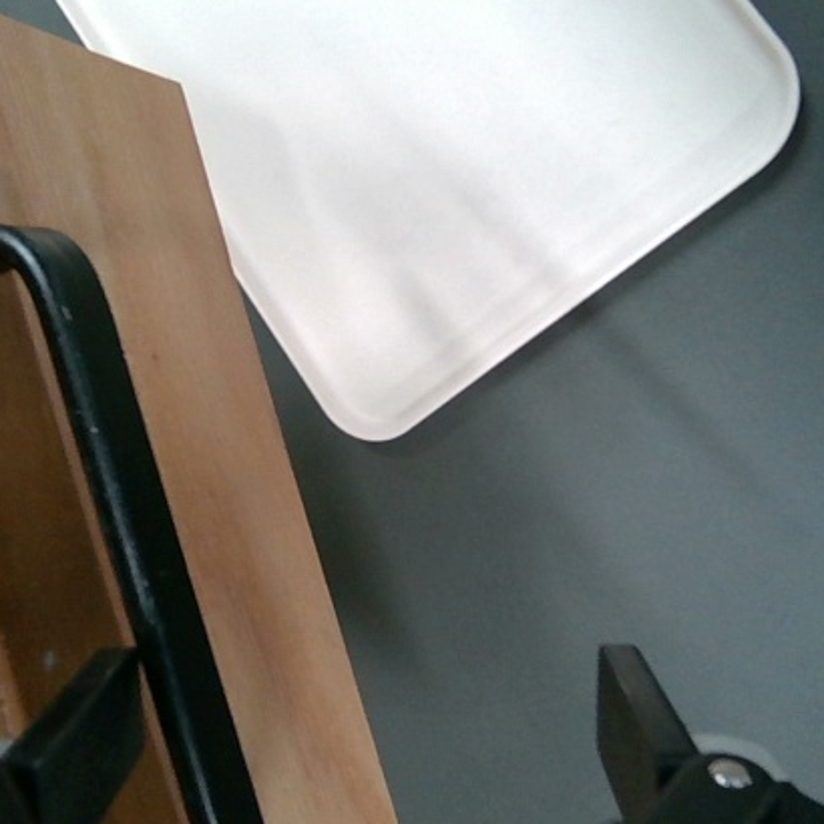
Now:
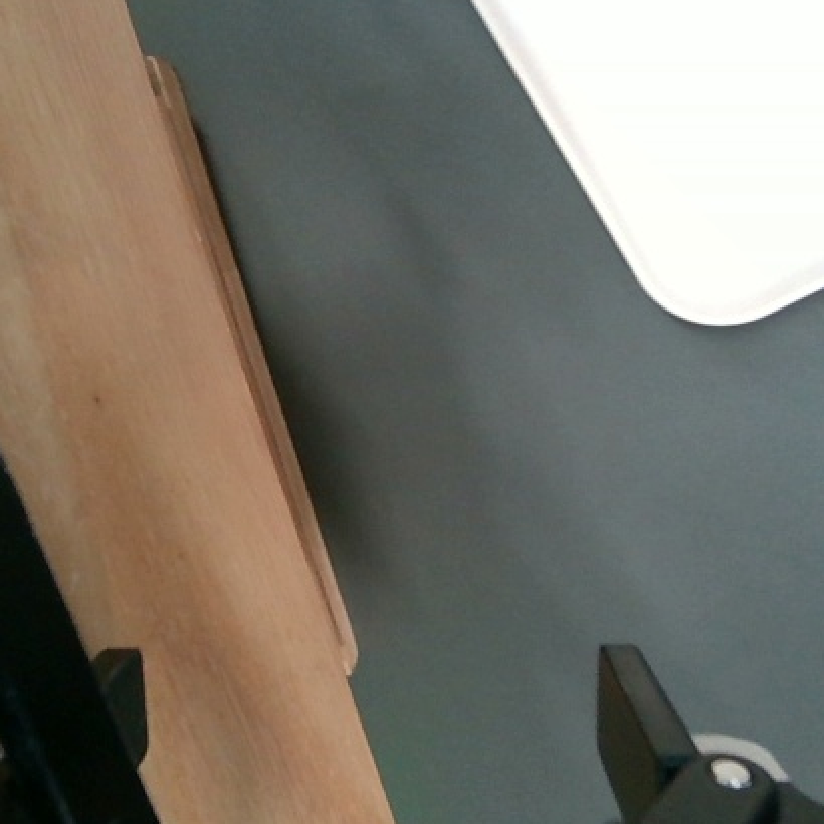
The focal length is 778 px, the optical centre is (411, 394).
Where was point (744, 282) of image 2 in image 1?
[394, 408]
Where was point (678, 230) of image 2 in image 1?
[347, 373]
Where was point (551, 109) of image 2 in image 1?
[258, 293]
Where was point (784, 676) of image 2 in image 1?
[486, 739]
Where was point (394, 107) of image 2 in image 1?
hidden
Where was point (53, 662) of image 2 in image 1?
on the gripper
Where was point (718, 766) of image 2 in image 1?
on the gripper
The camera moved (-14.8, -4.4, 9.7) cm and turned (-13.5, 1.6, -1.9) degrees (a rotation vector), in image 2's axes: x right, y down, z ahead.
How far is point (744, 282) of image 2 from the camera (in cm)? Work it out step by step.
Same point in image 1: (394, 408)
Lens distortion: small
With the camera's turn undone = (394, 408) rotated by (13.5, -1.6, 1.9) degrees = (374, 221)
Shift in x = 374 - 744 = -370 px
Pixels from centre = 374 - 411 = -37 px
Depth = (focal length * move right - pixels from centre * move ahead) / shift = (778 * (-14.8) - (-37) * 9.7) / (-370) = (-11514.4 - (-358.9)) / (-370) = -11155.5 / (-370) = 30.1 cm
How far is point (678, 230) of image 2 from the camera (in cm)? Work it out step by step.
Same point in image 1: (347, 373)
Lens distortion: small
With the camera's turn undone = (347, 373) rotated by (13.5, -1.6, 1.9) degrees = (326, 182)
Shift in x = 326 - 678 = -352 px
Pixels from centre = 326 - 411 = -85 px
Depth = (focal length * move right - pixels from centre * move ahead) / shift = (778 * (-14.8) - (-85) * 9.7) / (-352) = (-11514.4 - (-824.5)) / (-352) = -10689.9 / (-352) = 30.4 cm
